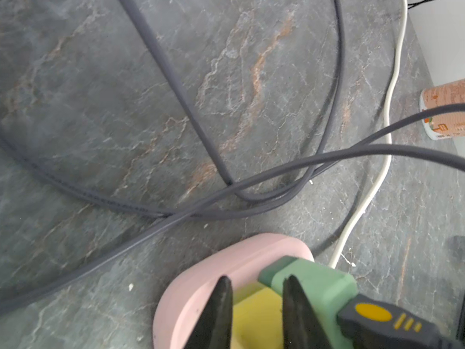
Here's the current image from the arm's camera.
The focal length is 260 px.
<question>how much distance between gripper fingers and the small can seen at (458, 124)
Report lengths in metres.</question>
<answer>The small can seen at (458, 124) is 0.375 metres away.</answer>
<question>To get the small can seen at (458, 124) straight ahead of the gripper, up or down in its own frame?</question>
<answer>In the gripper frame, pointing straight at the small can seen at (458, 124) requires the gripper to move down.</answer>
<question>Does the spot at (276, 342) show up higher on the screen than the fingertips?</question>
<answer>No.</answer>
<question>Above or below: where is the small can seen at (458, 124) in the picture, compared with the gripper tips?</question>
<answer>The small can seen at (458, 124) appears above the gripper tips in the picture.</answer>
